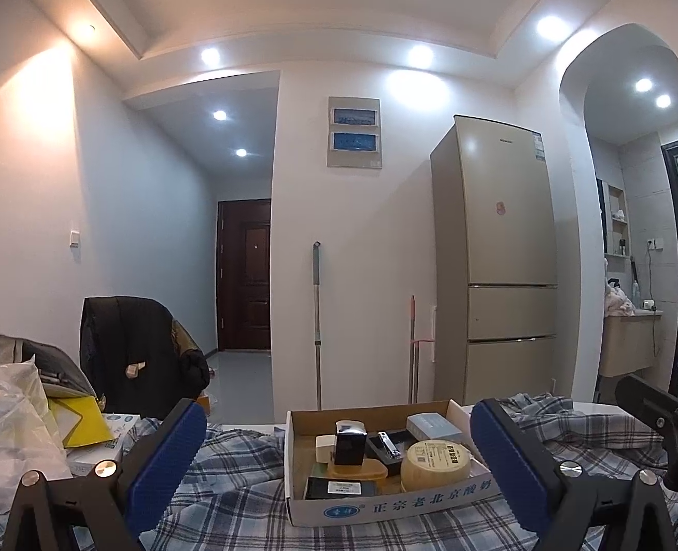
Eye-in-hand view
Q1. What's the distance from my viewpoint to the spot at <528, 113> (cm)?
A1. Approximately 173 cm.

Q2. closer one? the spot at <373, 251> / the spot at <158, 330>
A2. The spot at <158, 330>.

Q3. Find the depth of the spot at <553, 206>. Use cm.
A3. Approximately 161 cm.

